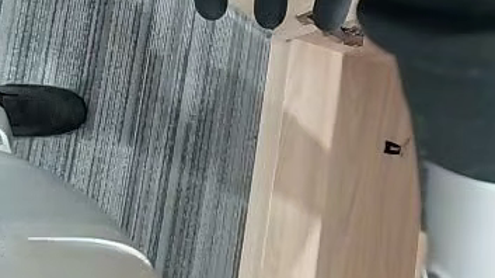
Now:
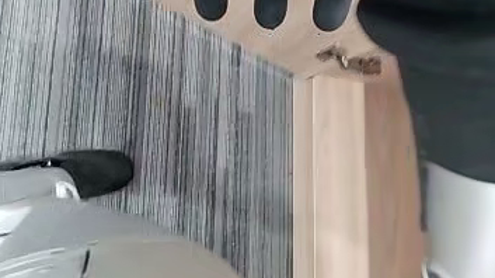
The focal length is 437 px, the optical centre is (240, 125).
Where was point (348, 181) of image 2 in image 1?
[312, 152]
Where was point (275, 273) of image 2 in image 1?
[226, 234]
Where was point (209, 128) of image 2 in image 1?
[175, 79]
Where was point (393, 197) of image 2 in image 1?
[355, 172]
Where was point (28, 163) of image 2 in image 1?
out of view
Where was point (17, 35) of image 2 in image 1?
out of view
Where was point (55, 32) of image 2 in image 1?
out of view
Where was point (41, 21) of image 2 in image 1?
out of view
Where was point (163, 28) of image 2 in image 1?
out of view
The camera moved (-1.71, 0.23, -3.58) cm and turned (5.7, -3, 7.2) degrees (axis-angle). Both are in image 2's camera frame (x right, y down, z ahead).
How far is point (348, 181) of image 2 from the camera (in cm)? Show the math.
Same point in image 1: (312, 152)
Lens distortion: small
Without the rotation = (312, 152) rotated by (-5.7, 3, -7.2) degrees = (342, 186)
Parallax in x = 342 - 348 = -6 px, too small to triangulate
Depth ≈ 71.1 cm
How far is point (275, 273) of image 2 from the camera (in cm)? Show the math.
Same point in image 1: (226, 234)
Lens distortion: small
Without the rotation = (226, 234) rotated by (-5.7, 3, -7.2) degrees = (266, 281)
Parallax in x = 266 - 275 = -9 px, too small to triangulate
Depth ≈ 71.2 cm
